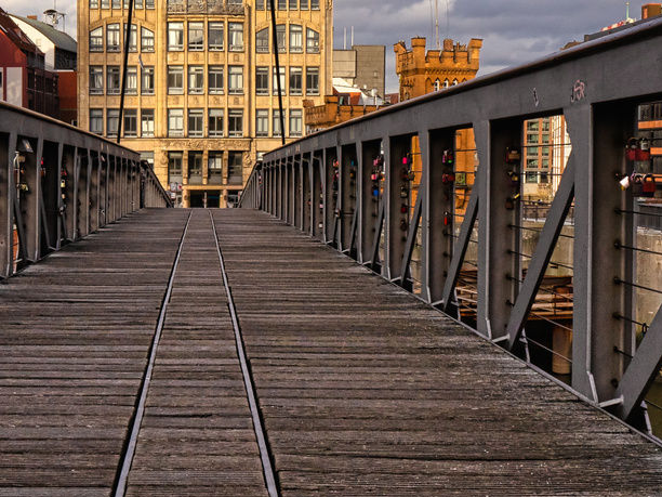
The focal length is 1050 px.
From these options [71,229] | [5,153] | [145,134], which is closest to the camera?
[5,153]

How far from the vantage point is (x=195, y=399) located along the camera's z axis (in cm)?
573

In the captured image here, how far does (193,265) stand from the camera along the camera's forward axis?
13.2 meters

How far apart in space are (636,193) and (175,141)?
68.7m

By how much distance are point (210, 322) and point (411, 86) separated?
49.4 meters

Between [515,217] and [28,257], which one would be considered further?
[28,257]

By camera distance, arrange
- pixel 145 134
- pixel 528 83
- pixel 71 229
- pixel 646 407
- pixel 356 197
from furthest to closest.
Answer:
pixel 145 134 → pixel 71 229 → pixel 356 197 → pixel 528 83 → pixel 646 407

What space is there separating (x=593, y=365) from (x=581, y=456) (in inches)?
43.5

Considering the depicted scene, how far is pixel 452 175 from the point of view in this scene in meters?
9.63

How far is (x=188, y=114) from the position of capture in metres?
73.2

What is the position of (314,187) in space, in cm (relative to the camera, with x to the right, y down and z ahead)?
(-33, -109, 1890)

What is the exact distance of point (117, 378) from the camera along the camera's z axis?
20.3 feet

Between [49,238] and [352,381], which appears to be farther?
[49,238]

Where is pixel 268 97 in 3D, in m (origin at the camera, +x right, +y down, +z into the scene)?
(-4.49, -10.72, 74.39)

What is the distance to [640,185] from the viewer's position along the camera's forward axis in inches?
217

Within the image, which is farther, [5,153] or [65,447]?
[5,153]

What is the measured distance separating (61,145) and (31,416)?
10549 mm

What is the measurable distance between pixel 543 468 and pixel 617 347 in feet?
4.82

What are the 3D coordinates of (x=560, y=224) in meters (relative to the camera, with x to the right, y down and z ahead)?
(1.26, -0.14, 6.00)

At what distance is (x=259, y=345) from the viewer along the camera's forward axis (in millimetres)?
7428

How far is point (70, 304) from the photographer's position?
367 inches

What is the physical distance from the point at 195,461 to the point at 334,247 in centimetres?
1140

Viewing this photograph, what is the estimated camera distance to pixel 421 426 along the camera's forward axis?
525 centimetres
